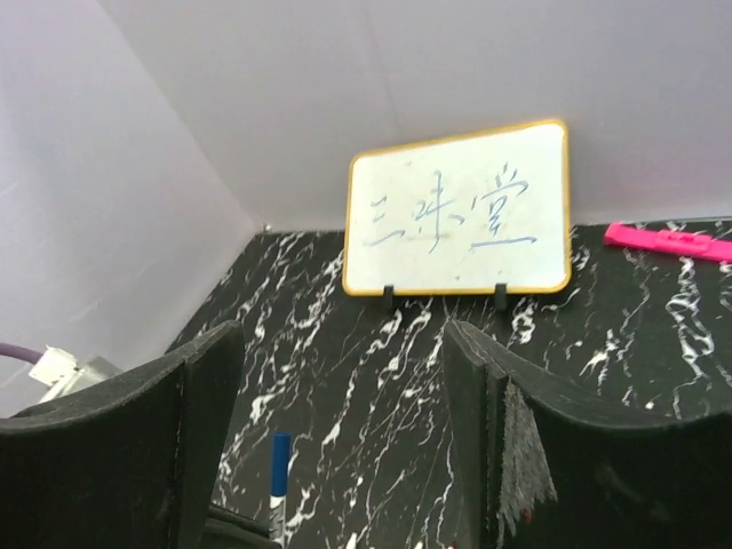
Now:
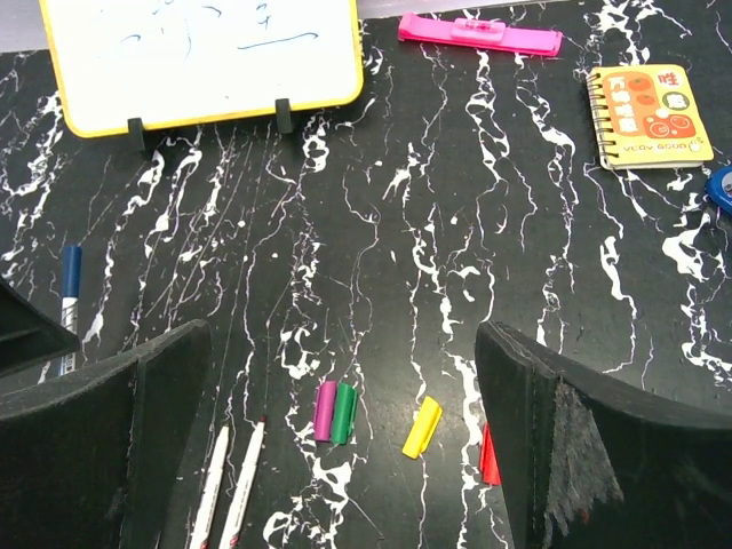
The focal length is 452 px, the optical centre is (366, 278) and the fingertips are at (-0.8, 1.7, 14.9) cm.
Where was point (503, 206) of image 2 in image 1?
[704, 401]
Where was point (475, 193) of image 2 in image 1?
[673, 384]
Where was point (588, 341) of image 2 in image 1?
out of view
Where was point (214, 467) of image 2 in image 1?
out of view
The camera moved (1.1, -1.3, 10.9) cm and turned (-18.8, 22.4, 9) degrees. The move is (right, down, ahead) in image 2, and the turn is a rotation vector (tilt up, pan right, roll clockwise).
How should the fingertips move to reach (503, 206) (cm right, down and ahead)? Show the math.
Match in image 1: (704, 401)
Lens distortion: small, but there's too little parallax to triangulate reliably
Estimated depth ≈ 37.4 cm
Right of the camera = (x − centre x) × depth / focal length = (503 − 366) × 37.4 / 452 = 11.3 cm
Down from the camera = (y − centre y) × depth / focal length = (206 − 278) × 37.4 / 452 = -6.0 cm
Offset = (right, down, depth) − fingertips = (11.3, -6.0, 37.4) − (-0.8, 1.7, 14.9) = (12.1, -7.7, 22.5) cm
If I closed now, would that point be between the fingertips? no
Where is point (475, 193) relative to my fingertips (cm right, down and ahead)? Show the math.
Match in image 1: (673, 384)
Lens distortion: small, but there's too little parallax to triangulate reliably
Estimated depth ≈ 38.3 cm
Right of the camera = (x − centre x) × depth / focal length = (475 − 366) × 38.3 / 452 = 9.2 cm
Down from the camera = (y − centre y) × depth / focal length = (193 − 278) × 38.3 / 452 = -7.2 cm
Offset = (right, down, depth) − fingertips = (9.2, -7.2, 38.3) − (-0.8, 1.7, 14.9) = (10.0, -8.9, 23.4) cm
If I closed now, would that point be between the fingertips? no
